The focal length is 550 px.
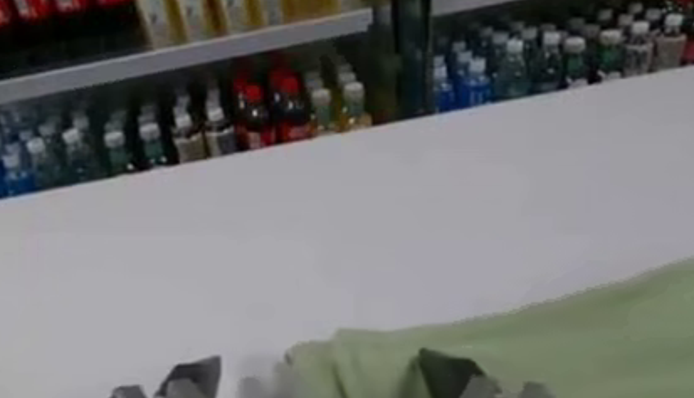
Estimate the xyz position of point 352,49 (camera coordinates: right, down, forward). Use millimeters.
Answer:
(7, -343, 1300)

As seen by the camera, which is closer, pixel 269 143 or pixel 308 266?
pixel 308 266

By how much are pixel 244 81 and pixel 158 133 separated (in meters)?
0.21

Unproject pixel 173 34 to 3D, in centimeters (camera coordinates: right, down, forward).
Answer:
(-32.5, -30.7, 102.0)

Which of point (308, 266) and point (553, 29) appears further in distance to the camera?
point (553, 29)

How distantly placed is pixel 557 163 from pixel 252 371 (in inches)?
9.36

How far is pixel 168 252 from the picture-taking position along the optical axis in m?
0.33

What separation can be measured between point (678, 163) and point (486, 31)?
3.325 feet

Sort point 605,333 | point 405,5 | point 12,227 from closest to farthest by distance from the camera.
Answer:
point 605,333 < point 12,227 < point 405,5

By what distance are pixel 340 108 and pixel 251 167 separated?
0.81 meters

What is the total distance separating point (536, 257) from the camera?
0.30 m

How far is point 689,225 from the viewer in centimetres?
30.8

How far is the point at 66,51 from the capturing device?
99.3 cm

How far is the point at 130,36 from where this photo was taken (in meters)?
1.01

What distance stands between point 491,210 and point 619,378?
4.83 inches

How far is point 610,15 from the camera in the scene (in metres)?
1.33

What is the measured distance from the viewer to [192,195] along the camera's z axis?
0.38m

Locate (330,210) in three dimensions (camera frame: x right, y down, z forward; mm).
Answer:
(-11, 8, 347)

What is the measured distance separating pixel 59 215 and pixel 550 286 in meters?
0.32

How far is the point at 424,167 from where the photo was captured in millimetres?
381

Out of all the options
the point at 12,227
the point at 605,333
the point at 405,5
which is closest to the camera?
the point at 605,333

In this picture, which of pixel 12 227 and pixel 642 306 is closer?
pixel 642 306

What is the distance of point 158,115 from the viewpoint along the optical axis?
1.17 m
